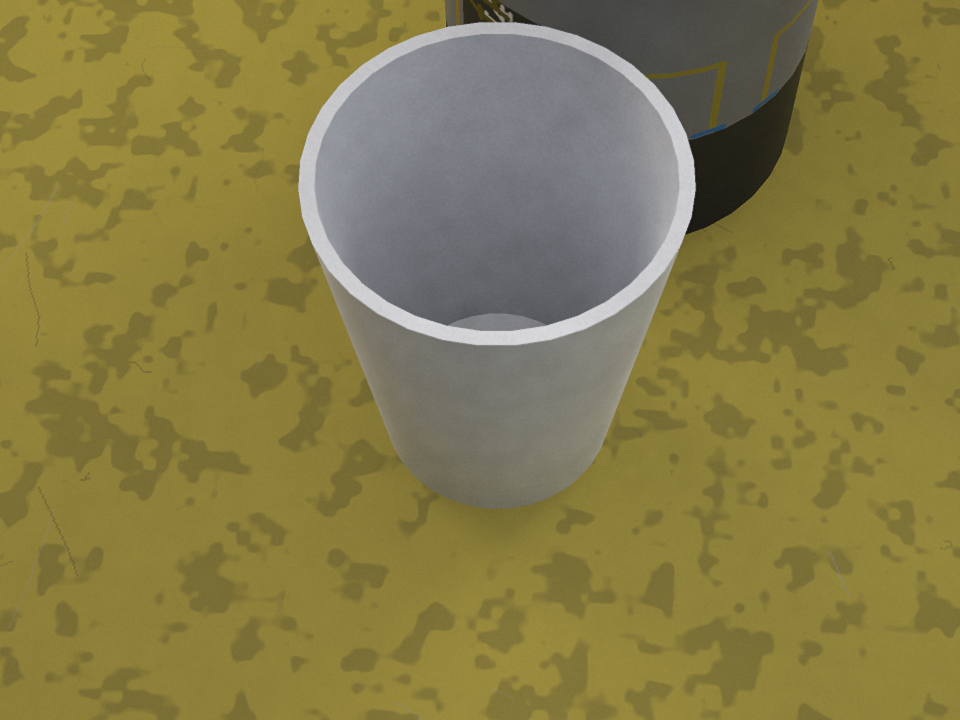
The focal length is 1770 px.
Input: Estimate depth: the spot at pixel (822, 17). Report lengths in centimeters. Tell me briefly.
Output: Its depth is about 47.1 cm.
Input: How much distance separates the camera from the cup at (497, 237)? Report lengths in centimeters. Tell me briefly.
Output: About 39.9 cm from the camera.
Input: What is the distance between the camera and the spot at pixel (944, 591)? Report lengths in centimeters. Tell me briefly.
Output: It's about 38.9 cm away.
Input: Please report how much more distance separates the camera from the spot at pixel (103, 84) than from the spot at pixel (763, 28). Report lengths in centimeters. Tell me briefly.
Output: Looks like 8.4 cm.
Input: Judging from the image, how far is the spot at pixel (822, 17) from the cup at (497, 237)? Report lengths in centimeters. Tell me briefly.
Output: About 13.0 cm apart.
